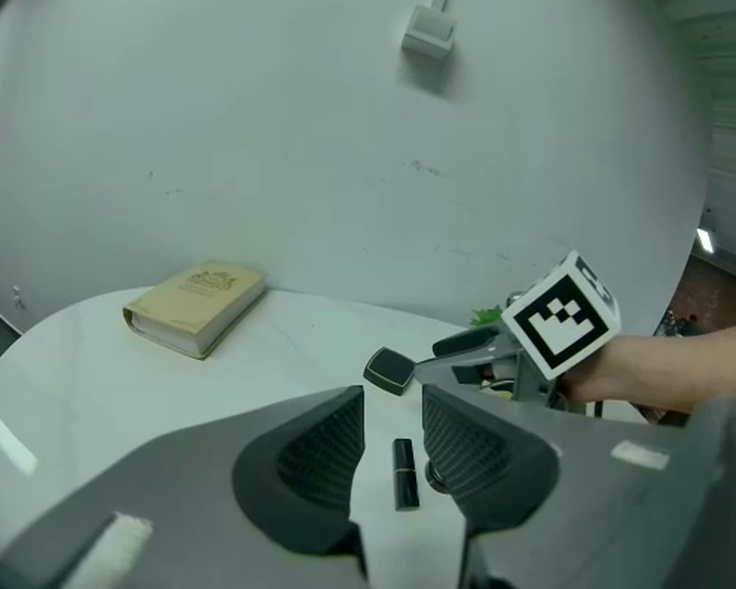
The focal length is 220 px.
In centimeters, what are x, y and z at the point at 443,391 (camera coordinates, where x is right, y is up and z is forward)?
(3.4, -4.6, 9.7)

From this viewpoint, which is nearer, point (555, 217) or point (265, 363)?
point (265, 363)

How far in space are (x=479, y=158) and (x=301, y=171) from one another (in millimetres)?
364

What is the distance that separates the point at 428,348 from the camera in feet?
1.357

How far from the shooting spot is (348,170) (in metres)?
0.391

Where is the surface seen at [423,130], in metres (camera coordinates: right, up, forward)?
(0.099, 0.317, 0.359)

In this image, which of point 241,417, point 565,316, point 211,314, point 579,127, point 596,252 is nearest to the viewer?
point 241,417

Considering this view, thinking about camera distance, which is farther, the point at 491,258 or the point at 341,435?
the point at 491,258

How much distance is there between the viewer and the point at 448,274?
1.651 feet

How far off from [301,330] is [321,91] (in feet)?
1.433

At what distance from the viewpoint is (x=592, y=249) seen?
49.9 cm

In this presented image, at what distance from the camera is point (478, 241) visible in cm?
47.1

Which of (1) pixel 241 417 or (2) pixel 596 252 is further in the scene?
(2) pixel 596 252

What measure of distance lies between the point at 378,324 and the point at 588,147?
2.379ft

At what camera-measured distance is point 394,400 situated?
0.970 ft

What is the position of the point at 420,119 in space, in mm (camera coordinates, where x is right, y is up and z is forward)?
(92, 334, 349)

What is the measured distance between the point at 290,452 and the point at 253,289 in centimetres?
40.2

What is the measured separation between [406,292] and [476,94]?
462 mm

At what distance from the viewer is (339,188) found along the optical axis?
40.6cm

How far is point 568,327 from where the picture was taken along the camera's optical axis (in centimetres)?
11.8

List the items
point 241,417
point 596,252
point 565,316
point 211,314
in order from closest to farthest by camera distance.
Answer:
point 241,417, point 565,316, point 211,314, point 596,252

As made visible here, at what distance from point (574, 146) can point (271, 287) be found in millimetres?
831

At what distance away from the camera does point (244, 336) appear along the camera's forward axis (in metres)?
0.345
